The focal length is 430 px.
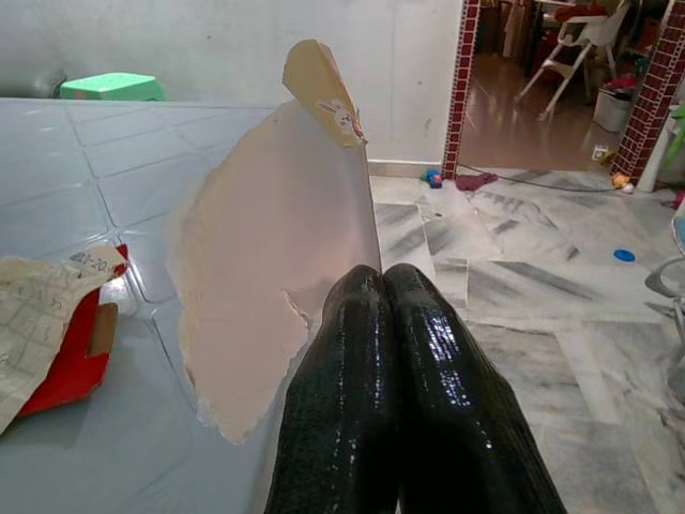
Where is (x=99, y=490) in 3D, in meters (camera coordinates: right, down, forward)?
(-0.097, 0.096, 0.174)

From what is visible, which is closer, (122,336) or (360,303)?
(360,303)

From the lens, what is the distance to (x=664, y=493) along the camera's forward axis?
878 millimetres

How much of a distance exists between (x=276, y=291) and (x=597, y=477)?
41.51 inches

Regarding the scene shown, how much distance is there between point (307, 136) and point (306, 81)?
0.63 inches

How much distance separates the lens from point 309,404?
6.1 centimetres

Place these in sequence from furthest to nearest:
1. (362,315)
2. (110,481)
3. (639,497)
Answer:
(639,497) > (110,481) > (362,315)

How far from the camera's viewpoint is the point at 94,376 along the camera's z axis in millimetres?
206

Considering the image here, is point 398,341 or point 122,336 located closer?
point 398,341

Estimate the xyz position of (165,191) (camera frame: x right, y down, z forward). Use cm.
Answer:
(-16.8, -5.9, 41.8)

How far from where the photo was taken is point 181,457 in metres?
0.185

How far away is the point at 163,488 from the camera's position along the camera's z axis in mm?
175

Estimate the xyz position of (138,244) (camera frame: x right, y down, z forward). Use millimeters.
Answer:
(-155, -6, 335)

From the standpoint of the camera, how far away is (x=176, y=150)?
1.686ft

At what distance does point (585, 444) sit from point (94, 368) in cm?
107.5

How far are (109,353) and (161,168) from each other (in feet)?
0.978

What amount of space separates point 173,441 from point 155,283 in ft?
0.417

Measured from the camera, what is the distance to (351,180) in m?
0.127

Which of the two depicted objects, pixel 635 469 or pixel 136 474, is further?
pixel 635 469

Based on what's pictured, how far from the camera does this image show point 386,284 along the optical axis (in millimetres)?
92

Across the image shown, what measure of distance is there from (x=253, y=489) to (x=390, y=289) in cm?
13.2

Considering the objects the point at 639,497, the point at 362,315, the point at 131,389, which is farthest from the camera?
the point at 639,497

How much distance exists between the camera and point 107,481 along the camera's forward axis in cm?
17.8
